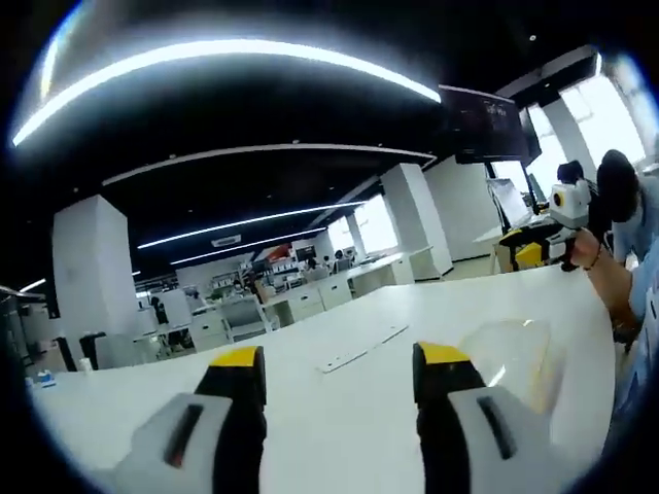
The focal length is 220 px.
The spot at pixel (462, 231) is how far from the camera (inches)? 172.7
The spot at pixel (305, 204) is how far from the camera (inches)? 205.6
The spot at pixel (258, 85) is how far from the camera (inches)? 66.4
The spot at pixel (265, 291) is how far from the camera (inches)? 97.7
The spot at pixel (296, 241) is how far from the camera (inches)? 216.3
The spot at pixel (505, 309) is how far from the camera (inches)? 16.4
